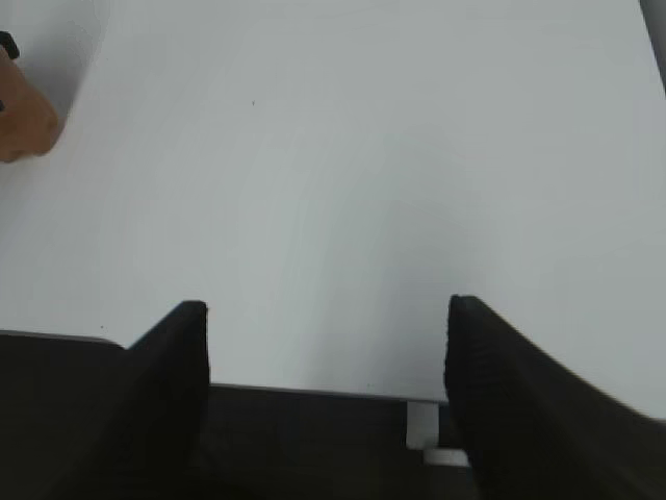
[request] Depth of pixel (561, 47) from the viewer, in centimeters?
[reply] About 48.0 centimeters
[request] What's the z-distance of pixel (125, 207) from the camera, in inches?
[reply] About 16.1 inches
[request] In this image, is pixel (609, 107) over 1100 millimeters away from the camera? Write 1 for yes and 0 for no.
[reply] 0
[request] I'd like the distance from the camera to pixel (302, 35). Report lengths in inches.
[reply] About 19.2 inches
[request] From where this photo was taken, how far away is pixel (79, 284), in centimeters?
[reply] About 38.3 centimeters
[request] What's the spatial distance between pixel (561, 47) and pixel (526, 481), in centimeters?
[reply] About 48.7 centimeters
